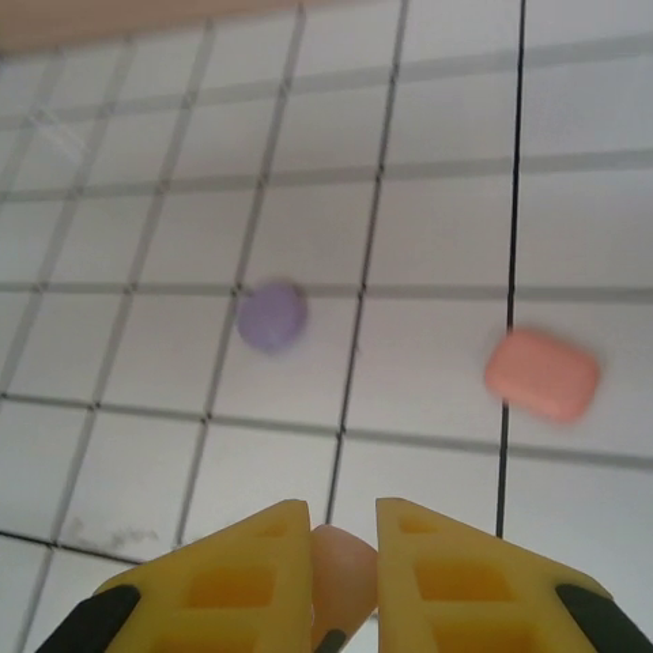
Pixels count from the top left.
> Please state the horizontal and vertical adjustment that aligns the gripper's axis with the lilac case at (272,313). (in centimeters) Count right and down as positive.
-4.5, +8.3
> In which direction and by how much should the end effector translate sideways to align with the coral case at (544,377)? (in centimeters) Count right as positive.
+11.6
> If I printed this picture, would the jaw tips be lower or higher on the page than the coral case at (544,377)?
lower
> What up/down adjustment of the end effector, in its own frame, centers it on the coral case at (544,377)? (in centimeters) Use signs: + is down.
+8.4
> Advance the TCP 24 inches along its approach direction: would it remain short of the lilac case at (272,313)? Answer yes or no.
no
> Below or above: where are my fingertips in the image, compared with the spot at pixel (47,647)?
above
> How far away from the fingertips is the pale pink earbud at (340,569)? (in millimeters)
7
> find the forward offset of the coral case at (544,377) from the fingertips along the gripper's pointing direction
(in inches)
7.5
